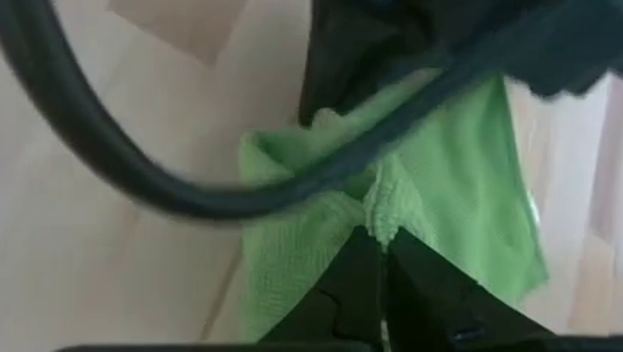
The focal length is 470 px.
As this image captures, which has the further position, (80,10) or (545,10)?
(80,10)

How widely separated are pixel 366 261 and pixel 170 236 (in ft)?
0.398

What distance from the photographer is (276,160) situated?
7.56 inches

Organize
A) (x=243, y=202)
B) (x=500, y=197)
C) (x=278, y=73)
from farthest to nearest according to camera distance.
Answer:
(x=500, y=197) > (x=278, y=73) > (x=243, y=202)

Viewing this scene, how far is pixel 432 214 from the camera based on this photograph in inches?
9.21

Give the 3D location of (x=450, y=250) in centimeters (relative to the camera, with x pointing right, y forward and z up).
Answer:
(7.0, 23.5, -3.8)

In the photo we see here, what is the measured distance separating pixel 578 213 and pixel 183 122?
261 mm

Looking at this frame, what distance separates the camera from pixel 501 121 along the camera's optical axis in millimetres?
258

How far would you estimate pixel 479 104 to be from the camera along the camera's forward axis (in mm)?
253

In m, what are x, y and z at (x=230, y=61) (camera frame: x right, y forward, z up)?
(-0.035, 0.204, 0.050)

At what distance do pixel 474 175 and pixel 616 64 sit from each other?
13.6 centimetres

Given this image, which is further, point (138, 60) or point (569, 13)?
point (138, 60)

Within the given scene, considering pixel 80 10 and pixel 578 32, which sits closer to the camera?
pixel 578 32

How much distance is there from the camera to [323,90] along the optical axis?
0.632 ft

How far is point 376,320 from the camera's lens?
0.065 metres

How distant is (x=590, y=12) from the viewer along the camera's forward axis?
0.101 metres

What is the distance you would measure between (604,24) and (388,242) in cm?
7.1

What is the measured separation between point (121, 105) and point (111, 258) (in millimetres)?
58

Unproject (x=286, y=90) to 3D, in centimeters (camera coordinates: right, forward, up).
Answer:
(-1.1, 21.5, 3.9)

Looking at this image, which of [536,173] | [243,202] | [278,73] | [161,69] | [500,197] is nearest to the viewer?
[243,202]

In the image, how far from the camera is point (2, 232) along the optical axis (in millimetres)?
162

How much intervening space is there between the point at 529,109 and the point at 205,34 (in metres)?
0.207

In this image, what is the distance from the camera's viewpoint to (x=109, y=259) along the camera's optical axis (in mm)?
177
